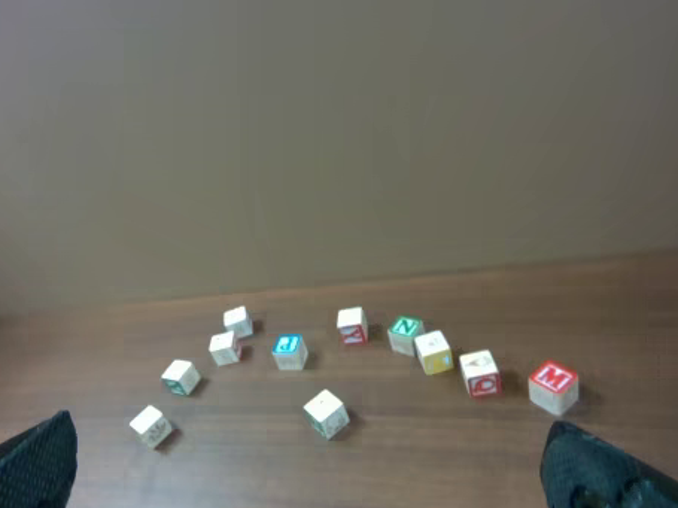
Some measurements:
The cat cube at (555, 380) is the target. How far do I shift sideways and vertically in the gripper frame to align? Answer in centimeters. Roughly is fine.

right: 22, down: 20

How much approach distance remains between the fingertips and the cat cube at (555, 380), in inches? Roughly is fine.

11

